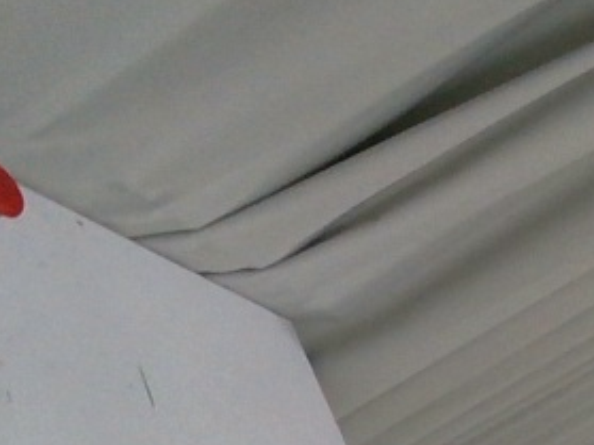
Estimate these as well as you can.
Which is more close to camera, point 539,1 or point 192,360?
Point 539,1

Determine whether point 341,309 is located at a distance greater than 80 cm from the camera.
Yep

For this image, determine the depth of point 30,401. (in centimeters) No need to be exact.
Approximately 53 cm

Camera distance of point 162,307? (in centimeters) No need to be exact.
Approximately 78 cm

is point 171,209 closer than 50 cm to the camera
Nope

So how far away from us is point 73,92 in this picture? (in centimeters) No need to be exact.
Approximately 60 cm

